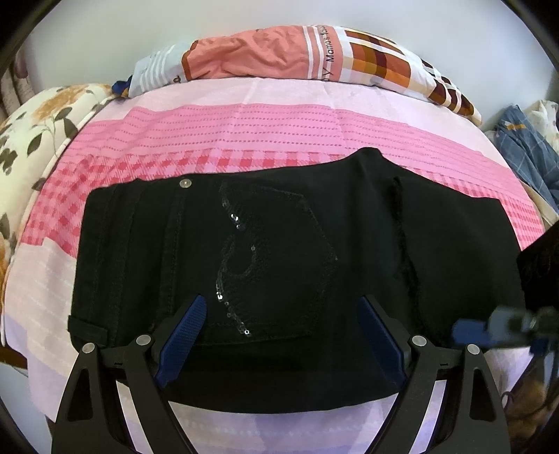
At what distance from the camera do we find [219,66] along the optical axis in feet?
1.277

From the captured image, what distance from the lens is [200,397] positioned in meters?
0.110

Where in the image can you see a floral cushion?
(38, 126)

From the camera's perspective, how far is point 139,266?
135 millimetres

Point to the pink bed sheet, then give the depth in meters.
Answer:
(245, 133), 0.282 meters

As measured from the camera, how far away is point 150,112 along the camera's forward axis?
0.320 metres

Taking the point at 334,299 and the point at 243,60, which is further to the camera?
the point at 243,60

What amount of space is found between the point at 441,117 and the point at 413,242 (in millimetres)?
514

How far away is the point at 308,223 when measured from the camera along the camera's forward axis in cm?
17.6

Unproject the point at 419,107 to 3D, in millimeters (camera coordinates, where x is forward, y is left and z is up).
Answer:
(411, -374, 353)

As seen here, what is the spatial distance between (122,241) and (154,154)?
0.185 meters

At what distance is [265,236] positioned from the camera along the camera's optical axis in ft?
0.539

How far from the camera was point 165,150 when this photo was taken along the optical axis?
10.40 inches

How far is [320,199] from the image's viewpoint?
0.191m

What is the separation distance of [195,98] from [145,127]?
0.120 metres

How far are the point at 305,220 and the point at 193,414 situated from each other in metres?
0.183

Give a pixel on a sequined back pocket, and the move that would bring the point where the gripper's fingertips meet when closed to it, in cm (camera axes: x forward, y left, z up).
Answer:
(276, 258), offset (2.8, 0.3, 1.9)

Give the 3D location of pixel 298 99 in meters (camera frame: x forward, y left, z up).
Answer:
(0.348, -0.035, 0.264)

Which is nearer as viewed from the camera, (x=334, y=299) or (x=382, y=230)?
(x=334, y=299)
